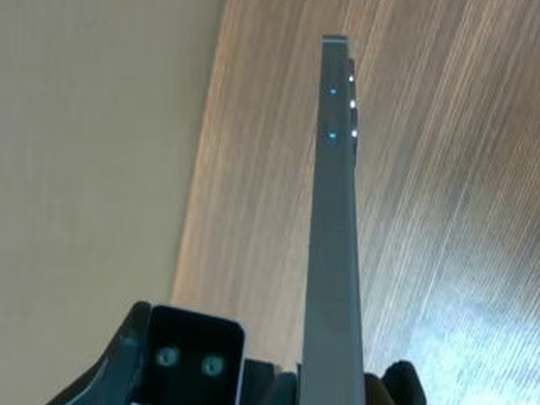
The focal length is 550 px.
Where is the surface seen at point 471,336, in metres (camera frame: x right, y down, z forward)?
(0.139, 0.092, 0.364)

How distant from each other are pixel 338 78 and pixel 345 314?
6.9 cm

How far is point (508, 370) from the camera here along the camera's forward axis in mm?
347

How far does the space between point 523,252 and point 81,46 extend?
36.3 cm

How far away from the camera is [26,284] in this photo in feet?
1.71

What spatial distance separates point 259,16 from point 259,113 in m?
0.08

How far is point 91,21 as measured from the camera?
44.3 cm

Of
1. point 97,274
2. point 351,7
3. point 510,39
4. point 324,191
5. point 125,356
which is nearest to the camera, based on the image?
point 324,191

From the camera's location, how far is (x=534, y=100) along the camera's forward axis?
30.9 centimetres

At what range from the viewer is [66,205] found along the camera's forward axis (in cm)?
50.7

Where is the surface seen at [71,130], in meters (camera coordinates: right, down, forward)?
(-0.163, -0.060, 0.477)

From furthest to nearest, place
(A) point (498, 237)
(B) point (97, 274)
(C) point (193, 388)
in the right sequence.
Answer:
(B) point (97, 274) → (A) point (498, 237) → (C) point (193, 388)

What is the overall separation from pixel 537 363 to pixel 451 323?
63mm

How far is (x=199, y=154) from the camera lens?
565 mm

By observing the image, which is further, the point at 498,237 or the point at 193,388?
the point at 498,237

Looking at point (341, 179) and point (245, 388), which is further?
point (245, 388)

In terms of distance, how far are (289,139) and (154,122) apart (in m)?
0.14

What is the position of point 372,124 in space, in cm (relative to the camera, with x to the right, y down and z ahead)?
(7.7, -5.8, 40.0)

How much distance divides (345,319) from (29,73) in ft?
1.37

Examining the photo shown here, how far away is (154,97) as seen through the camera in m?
0.52

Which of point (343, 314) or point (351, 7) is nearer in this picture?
point (343, 314)

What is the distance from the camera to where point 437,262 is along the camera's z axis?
1.233ft

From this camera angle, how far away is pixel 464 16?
13.14 inches
